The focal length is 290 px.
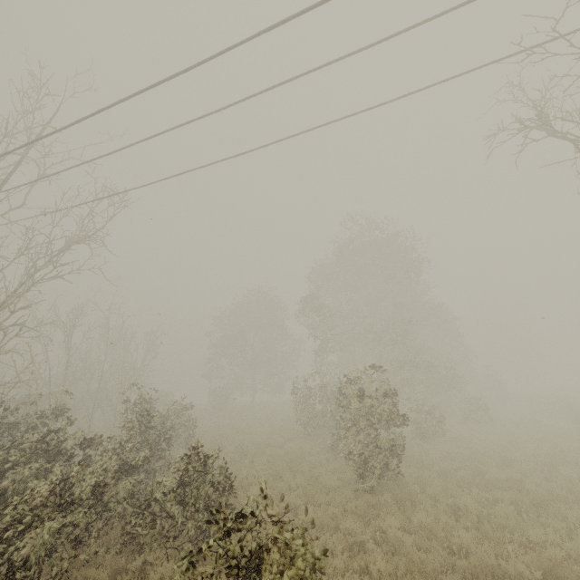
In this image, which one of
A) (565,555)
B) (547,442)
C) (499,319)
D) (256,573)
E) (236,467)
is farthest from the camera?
(499,319)

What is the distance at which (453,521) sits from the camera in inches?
301

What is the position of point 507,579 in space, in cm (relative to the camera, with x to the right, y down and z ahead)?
(422, 560, 561)

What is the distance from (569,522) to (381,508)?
4.61 meters

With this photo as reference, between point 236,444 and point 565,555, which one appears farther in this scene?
point 236,444

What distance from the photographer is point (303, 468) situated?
1216cm

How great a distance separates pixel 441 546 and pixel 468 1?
11.9 m

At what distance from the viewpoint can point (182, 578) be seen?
3898mm

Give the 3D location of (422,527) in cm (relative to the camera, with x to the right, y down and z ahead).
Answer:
(357, 640, 780)

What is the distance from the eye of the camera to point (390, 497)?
355 inches

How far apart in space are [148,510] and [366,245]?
2483cm

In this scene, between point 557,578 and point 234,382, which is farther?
point 234,382

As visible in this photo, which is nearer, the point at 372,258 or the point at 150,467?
the point at 150,467

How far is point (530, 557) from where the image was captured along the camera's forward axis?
5867 millimetres

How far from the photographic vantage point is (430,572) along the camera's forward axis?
568 cm

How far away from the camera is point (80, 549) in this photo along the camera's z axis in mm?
6539

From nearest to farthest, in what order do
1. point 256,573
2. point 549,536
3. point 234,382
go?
point 256,573, point 549,536, point 234,382

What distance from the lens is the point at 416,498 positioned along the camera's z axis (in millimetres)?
9539

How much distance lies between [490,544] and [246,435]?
14629 mm

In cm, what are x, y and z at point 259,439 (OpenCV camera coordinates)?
(-185, 912, 1762)

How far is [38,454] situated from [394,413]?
11.1m

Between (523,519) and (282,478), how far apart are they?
7775mm
